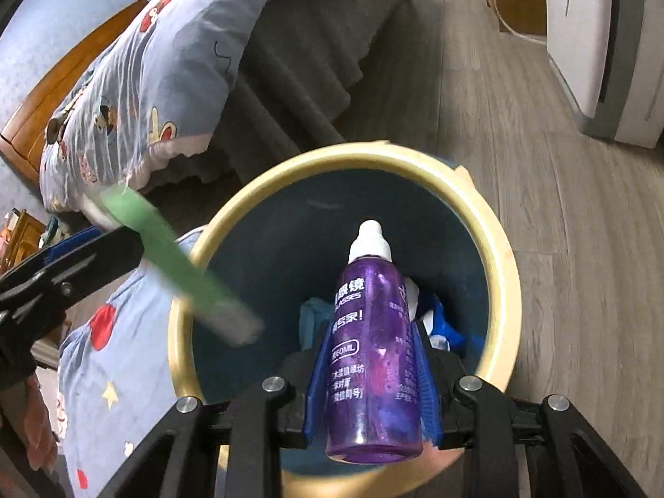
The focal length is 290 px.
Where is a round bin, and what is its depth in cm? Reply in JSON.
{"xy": [279, 241], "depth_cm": 27.6}
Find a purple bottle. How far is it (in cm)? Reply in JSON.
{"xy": [371, 410], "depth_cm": 7.9}
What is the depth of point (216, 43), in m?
0.186
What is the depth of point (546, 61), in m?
0.630
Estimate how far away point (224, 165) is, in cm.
45.1
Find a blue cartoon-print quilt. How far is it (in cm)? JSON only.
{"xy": [151, 102], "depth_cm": 20.0}
